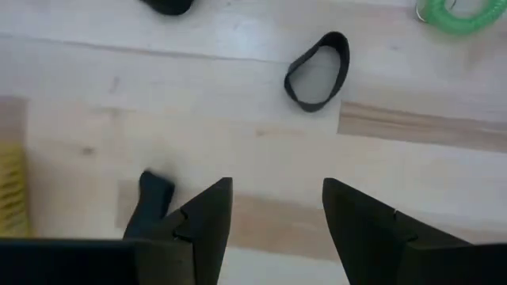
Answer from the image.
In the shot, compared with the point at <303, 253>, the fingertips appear higher.
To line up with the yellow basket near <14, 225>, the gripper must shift left.
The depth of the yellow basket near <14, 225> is 0.182 metres.
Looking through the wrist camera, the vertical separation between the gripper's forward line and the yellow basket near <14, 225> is 0.063 metres down.
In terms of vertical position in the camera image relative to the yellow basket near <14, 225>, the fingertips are further up.
